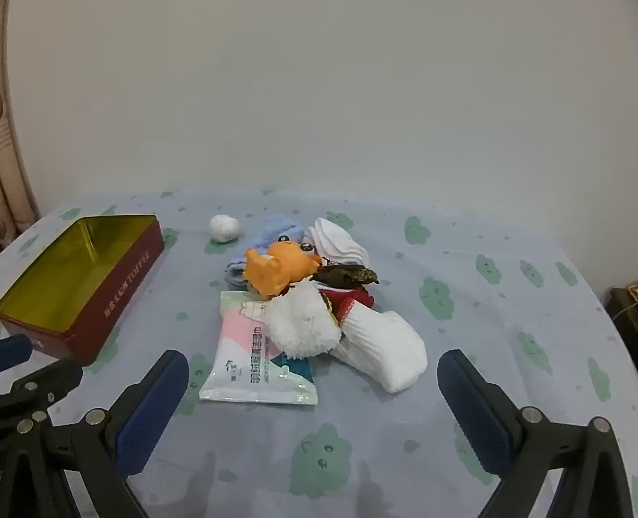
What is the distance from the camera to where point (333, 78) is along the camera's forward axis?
0.404m

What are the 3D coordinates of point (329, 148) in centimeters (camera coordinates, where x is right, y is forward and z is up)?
(1.8, 47.3, 18.5)

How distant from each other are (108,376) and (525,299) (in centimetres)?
51.4

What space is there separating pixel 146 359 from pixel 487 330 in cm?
36.8

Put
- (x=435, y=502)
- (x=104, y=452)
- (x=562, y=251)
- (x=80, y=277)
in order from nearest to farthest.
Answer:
(x=104, y=452) < (x=435, y=502) < (x=80, y=277) < (x=562, y=251)

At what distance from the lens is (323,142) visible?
1.535 feet

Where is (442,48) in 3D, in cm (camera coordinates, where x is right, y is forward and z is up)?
(19.3, 34.9, 33.0)

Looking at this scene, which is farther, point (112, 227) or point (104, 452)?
point (112, 227)

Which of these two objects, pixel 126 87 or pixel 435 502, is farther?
pixel 126 87

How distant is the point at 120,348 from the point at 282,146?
393mm

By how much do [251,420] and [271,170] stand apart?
413 millimetres

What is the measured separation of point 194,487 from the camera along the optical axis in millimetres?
154

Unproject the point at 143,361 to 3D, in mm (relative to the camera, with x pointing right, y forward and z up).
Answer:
(-171, 241, -99)

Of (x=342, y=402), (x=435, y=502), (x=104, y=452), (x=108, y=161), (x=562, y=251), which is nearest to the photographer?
(x=104, y=452)

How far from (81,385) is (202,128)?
17.62 inches

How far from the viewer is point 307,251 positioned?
0.314 meters

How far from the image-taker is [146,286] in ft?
1.082

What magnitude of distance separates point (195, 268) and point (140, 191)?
0.329 metres

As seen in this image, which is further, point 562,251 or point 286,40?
point 562,251

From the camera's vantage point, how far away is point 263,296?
303 mm

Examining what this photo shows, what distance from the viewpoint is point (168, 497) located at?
0.468 feet

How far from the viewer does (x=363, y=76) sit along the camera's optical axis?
0.396 metres

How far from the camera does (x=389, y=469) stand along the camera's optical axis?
17.9 cm
